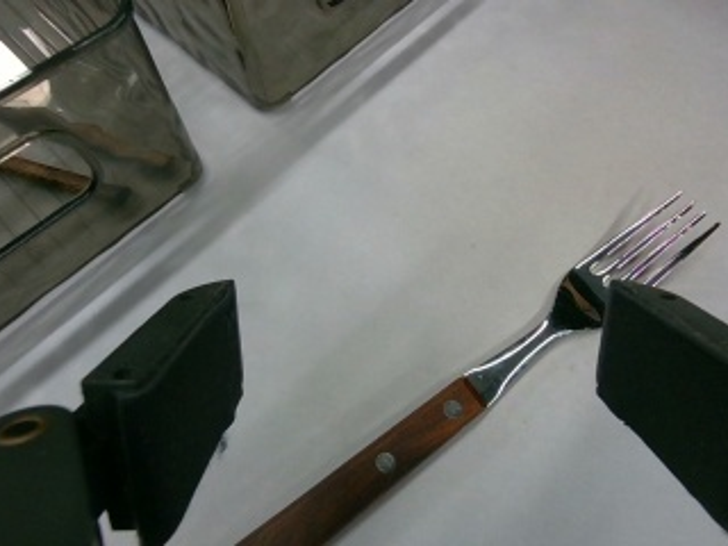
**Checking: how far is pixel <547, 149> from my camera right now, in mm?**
205 mm

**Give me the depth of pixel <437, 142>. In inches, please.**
8.1 in

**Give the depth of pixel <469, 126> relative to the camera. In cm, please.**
20.9 cm

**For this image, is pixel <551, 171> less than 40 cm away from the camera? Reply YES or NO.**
YES

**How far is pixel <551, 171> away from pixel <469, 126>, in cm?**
3.9 cm

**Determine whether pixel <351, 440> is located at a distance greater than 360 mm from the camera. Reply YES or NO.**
NO

